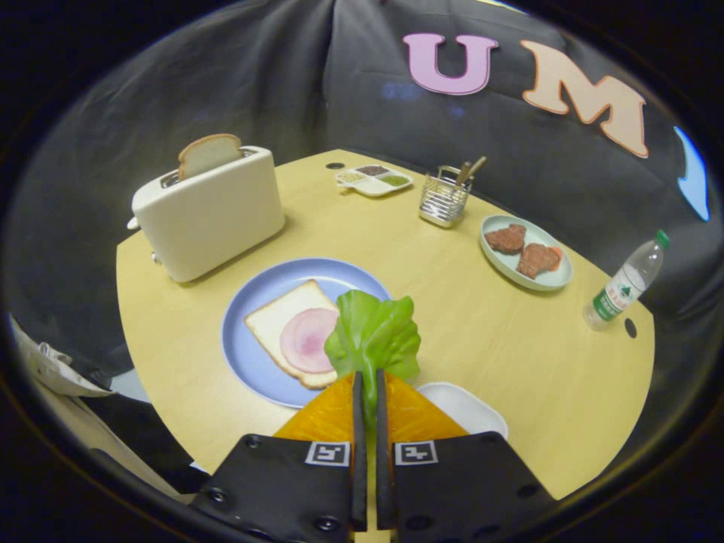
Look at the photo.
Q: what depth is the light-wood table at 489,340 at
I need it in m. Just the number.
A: 0.286
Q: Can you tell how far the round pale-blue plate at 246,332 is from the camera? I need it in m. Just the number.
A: 0.269
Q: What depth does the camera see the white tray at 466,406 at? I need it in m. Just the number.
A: 0.217
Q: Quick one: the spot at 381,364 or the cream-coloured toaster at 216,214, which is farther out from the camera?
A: cream-coloured toaster at 216,214
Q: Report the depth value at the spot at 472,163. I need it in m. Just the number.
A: 0.604
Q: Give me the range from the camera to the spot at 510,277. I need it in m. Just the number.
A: 0.353
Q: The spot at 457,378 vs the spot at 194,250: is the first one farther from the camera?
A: no
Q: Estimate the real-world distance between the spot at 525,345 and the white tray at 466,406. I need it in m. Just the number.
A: 0.138
